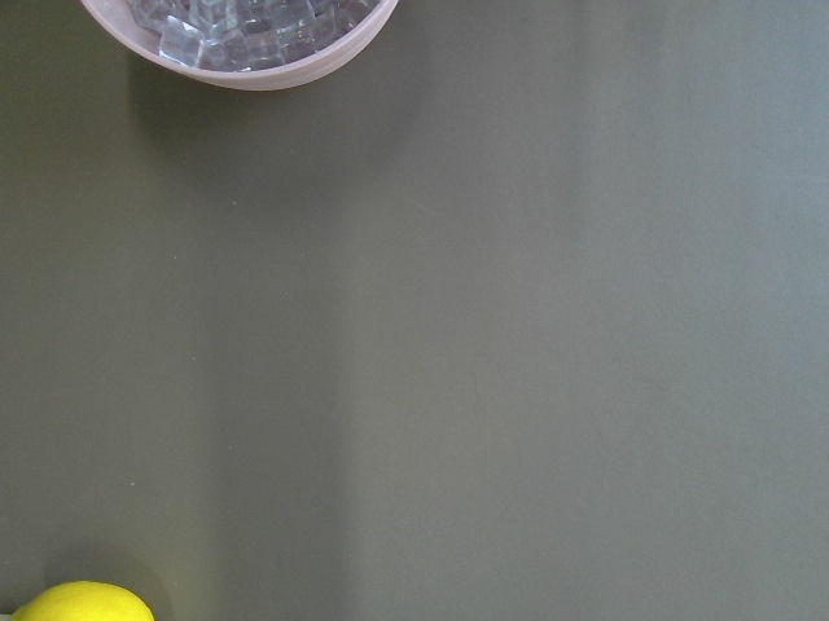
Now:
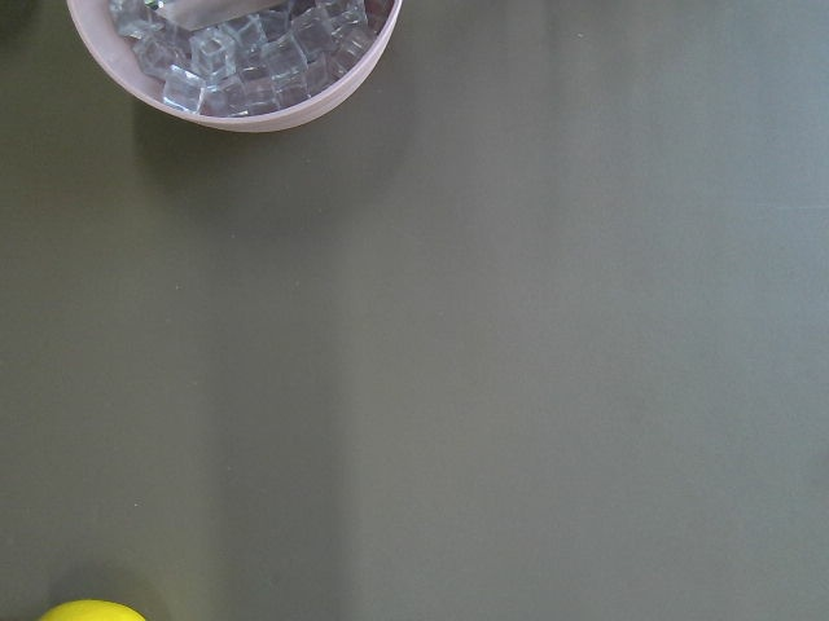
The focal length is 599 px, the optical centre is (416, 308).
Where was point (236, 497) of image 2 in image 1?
[237, 476]
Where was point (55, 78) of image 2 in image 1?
[45, 31]
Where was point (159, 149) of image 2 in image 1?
[156, 109]
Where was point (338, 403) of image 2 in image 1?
[344, 380]
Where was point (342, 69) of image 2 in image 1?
[352, 21]
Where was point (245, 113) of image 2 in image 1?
[247, 69]
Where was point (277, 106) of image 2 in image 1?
[282, 62]
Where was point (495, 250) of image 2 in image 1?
[512, 221]
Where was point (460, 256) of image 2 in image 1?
[474, 228]
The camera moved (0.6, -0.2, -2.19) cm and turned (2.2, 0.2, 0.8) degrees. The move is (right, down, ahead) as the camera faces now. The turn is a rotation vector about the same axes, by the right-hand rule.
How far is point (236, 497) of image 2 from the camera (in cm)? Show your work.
In image 1: (237, 476)
Lens distortion: small
With the camera's turn undone = (237, 476) rotated by (-2.2, -0.2, -0.8) degrees = (235, 504)
Shift in y = 504 − 497 = 7 px, too small to triangulate
Depth by eye ≈ 42.6 cm
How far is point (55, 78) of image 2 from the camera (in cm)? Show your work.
In image 1: (45, 31)
Lens distortion: small
With the camera's turn undone = (45, 31) rotated by (-2.2, -0.2, -0.8) degrees = (45, 63)
Shift in y = 63 − 78 = -15 px
Pixels from centre = 63 − 308 = -245 px
Depth = (focal length × move down − pixels from centre × move ahead) ÷ shift = (599 × (-0.2) − (-245) × (-2.19)) ÷ (-15) = (-119.8 − 536.55) ÷ (-15) = -656.35 ÷ (-15) = 43.8 cm
